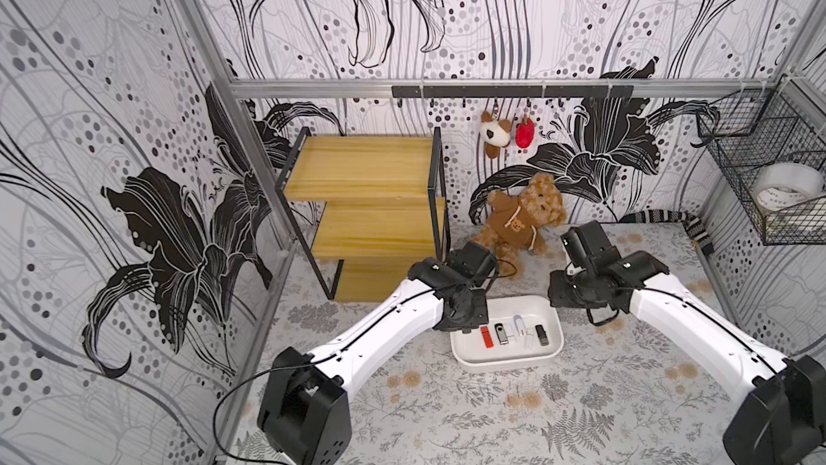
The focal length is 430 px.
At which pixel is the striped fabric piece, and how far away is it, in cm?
(694, 223), 123.1 cm
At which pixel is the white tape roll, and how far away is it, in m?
(783, 184), 0.735 m
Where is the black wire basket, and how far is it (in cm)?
(800, 176), 73.9 cm
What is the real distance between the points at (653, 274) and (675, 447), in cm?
46.0
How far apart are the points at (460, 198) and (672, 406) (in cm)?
72.9
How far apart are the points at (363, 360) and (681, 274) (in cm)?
93.3
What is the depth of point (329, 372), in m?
0.470
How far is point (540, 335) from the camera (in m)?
1.005
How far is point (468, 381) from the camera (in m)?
0.943
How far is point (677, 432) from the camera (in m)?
0.864
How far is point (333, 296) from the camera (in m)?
1.071
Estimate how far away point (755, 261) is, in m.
1.048
